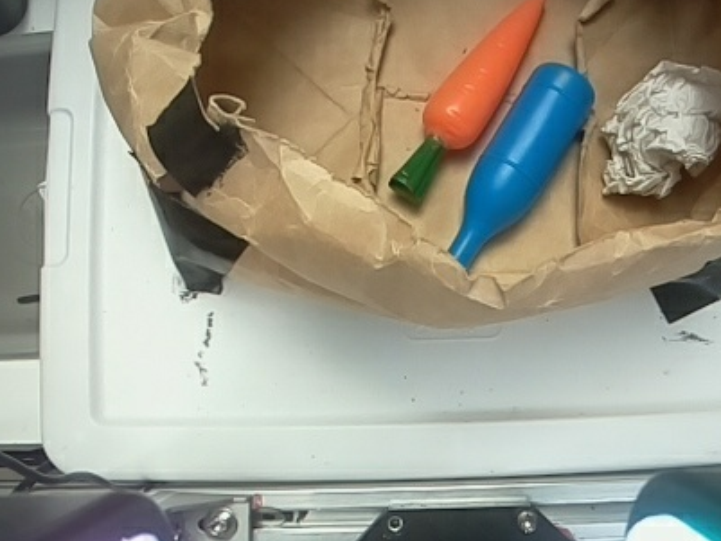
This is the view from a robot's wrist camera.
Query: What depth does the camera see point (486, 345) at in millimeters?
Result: 284 mm
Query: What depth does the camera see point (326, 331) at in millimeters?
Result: 290 mm
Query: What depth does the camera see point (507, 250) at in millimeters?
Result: 292 mm
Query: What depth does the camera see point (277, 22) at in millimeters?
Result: 316 mm
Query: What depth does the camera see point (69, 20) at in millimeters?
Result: 328 mm
